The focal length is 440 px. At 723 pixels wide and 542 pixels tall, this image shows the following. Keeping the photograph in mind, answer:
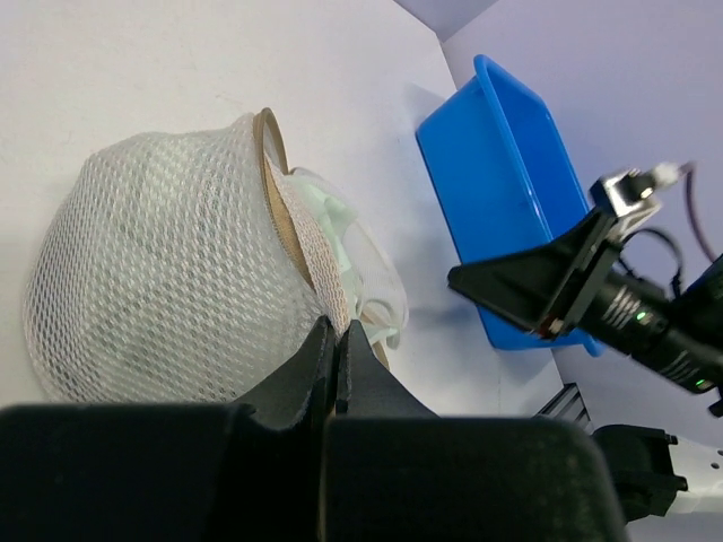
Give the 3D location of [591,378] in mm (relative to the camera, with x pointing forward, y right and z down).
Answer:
(761, 402, 182)

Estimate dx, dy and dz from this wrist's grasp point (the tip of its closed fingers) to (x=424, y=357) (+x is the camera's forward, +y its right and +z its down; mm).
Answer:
(311, 73, 69)

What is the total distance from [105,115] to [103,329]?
0.186 metres

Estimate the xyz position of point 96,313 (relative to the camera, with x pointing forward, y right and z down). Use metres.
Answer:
(0.160, -0.096, 0.014)

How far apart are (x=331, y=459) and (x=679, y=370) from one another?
1.221 ft

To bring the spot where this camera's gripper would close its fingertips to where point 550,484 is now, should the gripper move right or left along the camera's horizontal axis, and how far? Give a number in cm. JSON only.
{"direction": "right", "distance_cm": 1.9}

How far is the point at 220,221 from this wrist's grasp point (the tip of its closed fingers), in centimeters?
5.6

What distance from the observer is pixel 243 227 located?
0.153 meters

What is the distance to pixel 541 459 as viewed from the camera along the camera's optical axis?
0.101ft

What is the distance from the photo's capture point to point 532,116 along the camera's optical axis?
74.5cm

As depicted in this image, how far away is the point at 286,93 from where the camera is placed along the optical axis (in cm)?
43.1

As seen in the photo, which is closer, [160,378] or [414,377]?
[160,378]

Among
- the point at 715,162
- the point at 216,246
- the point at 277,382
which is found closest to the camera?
the point at 277,382

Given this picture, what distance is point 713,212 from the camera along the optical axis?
0.644m

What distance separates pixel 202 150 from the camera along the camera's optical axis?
165 mm

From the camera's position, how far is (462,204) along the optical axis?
578 millimetres

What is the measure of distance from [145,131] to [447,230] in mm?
404

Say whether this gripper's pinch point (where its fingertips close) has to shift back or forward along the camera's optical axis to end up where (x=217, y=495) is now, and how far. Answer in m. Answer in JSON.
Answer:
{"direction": "back", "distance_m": 0.115}

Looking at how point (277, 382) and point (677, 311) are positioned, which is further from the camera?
point (677, 311)

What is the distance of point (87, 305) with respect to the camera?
161 mm

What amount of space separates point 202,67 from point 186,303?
281mm

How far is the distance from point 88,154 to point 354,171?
0.266m

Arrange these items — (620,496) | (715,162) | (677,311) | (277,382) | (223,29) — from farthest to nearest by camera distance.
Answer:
(715,162) → (620,496) → (223,29) → (677,311) → (277,382)

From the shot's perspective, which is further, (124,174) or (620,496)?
(620,496)

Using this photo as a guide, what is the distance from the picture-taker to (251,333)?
153 millimetres

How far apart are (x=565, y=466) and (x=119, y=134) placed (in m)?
0.323

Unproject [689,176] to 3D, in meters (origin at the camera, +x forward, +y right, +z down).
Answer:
(0.660, 0.498, -0.147)
